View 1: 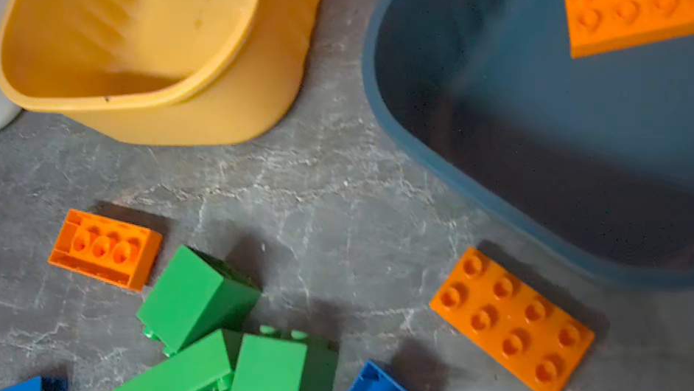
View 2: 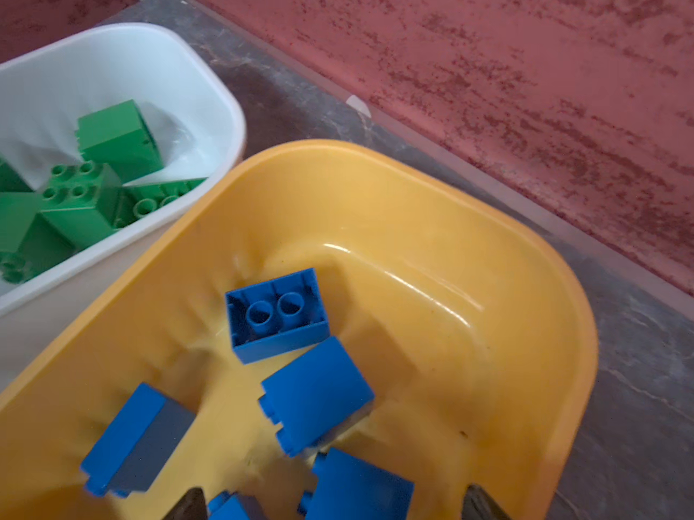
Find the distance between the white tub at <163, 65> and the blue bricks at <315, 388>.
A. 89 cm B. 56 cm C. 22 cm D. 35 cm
C. 22 cm
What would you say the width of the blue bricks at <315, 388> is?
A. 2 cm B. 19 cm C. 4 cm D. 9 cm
C. 4 cm
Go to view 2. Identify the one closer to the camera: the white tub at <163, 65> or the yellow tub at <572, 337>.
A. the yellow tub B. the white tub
A. the yellow tub
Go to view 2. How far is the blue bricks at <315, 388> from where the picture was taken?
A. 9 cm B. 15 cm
B. 15 cm
